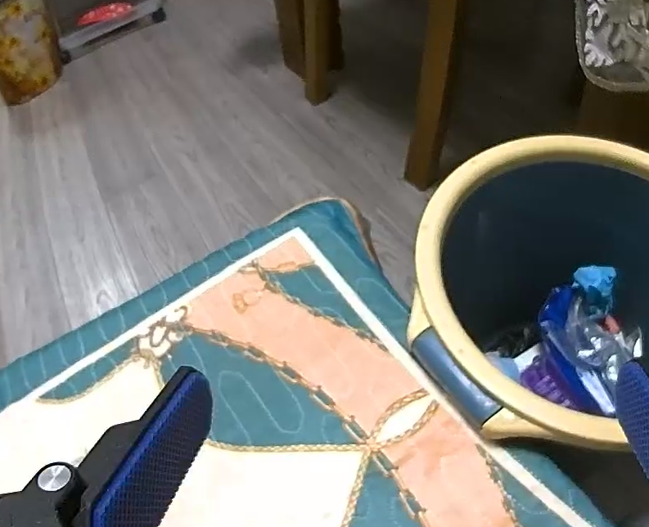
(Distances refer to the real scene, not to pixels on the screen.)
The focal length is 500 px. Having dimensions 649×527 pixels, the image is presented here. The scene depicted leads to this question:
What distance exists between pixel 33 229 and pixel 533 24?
117.9 centimetres

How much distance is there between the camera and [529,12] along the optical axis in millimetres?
1098

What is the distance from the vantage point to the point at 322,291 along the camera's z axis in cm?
34.5

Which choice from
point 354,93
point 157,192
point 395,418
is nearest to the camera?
point 395,418

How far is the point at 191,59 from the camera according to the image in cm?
109.9

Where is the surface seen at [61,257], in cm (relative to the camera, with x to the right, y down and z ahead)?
(-43.2, -0.3, 74.2)

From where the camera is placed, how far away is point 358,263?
35.6 centimetres

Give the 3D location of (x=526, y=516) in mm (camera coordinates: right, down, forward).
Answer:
(102, 140, 232)

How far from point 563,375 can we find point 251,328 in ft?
0.945

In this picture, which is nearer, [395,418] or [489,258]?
[395,418]

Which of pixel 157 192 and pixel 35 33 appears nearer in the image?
pixel 157 192

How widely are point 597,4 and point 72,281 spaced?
30.04 inches

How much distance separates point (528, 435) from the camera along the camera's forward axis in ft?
0.796

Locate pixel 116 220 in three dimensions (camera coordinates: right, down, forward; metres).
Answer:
(-0.343, -0.064, 0.775)

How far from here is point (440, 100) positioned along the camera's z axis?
611mm

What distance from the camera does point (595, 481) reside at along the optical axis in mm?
428

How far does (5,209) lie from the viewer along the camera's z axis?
84.7 centimetres

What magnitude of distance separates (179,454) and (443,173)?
2.300 feet

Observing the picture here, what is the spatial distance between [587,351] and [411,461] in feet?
0.783

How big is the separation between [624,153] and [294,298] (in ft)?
0.945

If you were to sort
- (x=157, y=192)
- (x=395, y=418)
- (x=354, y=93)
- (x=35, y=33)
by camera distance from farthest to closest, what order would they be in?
(x=35, y=33) > (x=354, y=93) > (x=157, y=192) > (x=395, y=418)

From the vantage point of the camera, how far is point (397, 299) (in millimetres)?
335
